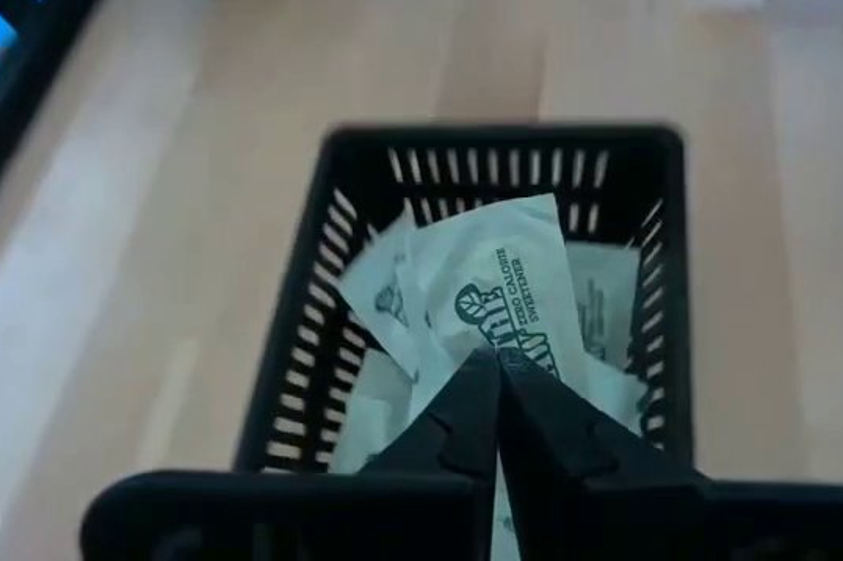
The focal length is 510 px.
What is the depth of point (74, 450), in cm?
20.5
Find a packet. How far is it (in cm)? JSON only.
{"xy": [488, 256], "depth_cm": 13.9}
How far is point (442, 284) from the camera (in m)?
0.143
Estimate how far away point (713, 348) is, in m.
0.173
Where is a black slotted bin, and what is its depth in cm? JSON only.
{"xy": [439, 170], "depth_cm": 17.6}
